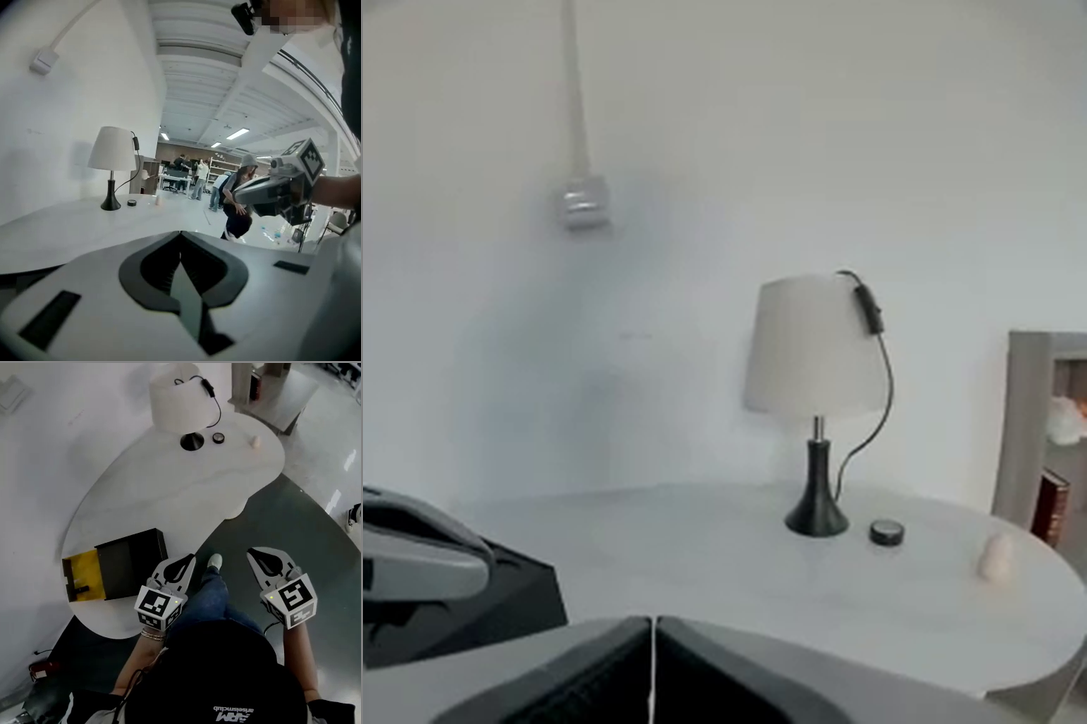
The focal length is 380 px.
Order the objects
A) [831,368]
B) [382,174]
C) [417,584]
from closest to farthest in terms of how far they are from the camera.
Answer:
[417,584] → [831,368] → [382,174]

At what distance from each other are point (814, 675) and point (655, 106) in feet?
2.96

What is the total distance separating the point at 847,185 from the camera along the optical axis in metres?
0.82

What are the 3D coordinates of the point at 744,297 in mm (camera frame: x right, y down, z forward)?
(39, -129, 776)

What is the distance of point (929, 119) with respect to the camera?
2.821 ft

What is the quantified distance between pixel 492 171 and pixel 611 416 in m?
0.56

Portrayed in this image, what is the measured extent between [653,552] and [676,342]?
0.40 metres

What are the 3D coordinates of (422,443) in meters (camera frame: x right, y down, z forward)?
(-0.643, 0.155, 0.639)

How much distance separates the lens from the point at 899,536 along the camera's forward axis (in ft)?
1.59

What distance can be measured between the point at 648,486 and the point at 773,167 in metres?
0.72

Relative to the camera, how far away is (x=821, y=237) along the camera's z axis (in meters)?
0.81

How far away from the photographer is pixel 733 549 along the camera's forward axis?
0.50 m

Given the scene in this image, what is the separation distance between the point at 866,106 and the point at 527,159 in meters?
0.75

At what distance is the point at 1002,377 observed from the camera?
93.5 cm

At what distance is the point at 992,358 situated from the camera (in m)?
0.92

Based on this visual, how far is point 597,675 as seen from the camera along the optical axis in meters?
0.06

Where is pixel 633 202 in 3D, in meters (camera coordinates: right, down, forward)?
(-0.171, -0.319, 0.724)

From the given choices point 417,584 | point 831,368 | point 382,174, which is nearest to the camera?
point 417,584

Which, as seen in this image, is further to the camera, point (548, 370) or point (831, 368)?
point (548, 370)

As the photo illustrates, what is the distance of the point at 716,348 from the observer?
76.8cm

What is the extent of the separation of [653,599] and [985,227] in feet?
3.63

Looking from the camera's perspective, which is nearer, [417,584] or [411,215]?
[417,584]

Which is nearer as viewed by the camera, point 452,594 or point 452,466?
point 452,594
